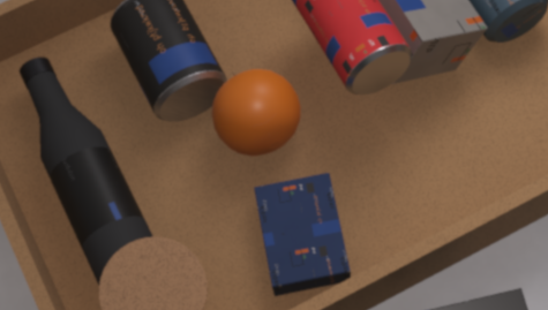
From the lens, the coaster at [152, 290] is about 0.979 m away.
The straight-line distance between the surface at [58, 188] and the box at [301, 234] is 0.219 m.
The depth of the box at [301, 234] is 1.019 m.
